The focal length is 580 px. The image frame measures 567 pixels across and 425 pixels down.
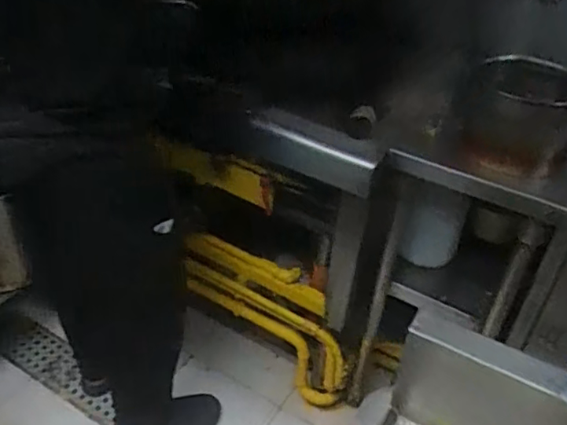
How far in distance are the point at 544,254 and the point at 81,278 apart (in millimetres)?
1206

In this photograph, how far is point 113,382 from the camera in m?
1.627

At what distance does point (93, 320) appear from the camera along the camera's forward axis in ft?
5.487

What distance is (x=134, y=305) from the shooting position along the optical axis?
1669 millimetres

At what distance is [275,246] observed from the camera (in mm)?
1396

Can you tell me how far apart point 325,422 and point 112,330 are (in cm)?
64.4

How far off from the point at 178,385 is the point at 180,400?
4.8 centimetres

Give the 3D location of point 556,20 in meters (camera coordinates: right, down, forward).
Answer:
(0.575, -0.404, 1.196)

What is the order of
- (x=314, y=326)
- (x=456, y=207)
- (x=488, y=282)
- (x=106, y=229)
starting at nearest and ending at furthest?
(x=456, y=207)
(x=488, y=282)
(x=314, y=326)
(x=106, y=229)

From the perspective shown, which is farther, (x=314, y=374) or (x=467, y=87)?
(x=314, y=374)

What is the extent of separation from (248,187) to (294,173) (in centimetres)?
14.4

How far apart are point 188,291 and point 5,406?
513 mm

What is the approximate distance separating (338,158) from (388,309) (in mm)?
431

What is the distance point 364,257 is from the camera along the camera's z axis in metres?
1.259

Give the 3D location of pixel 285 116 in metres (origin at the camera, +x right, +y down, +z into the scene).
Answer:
(0.003, -0.185, 1.115)

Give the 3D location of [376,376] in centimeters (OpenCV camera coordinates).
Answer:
(23.3, 41.1, 146.0)

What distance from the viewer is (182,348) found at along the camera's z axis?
162.6 cm

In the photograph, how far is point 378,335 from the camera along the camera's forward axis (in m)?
1.407

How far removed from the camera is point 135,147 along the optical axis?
1.358 metres

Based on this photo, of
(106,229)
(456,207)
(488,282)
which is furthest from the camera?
(106,229)

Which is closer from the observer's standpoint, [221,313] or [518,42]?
[518,42]

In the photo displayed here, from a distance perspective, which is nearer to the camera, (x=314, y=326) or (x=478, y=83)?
(x=478, y=83)

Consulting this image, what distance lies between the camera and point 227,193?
137.5cm
